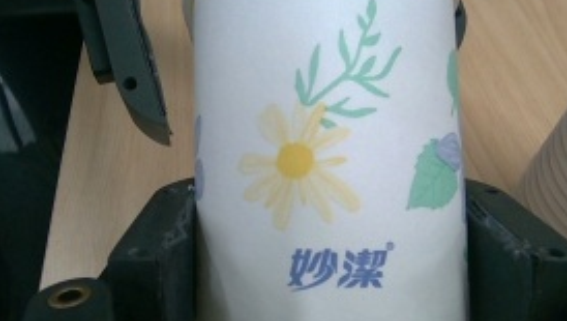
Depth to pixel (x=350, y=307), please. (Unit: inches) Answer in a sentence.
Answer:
Its depth is about 2.8 inches.
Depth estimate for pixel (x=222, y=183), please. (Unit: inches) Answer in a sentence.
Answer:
I'd estimate 3.2 inches.
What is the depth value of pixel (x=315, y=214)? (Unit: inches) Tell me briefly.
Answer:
2.9 inches, roughly.
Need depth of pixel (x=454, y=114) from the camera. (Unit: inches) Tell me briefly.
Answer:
Estimated at 3.3 inches.
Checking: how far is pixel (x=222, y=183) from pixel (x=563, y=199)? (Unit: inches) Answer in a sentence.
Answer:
The distance is about 5.5 inches.
